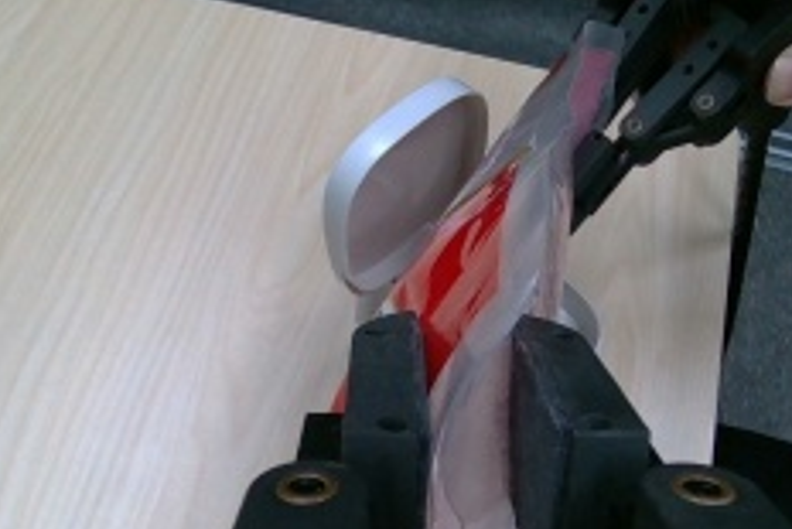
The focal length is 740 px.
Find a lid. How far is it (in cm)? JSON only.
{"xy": [407, 182], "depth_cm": 26.3}
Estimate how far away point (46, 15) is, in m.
0.500
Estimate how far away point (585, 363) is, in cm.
9.9
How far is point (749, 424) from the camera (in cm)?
104.5
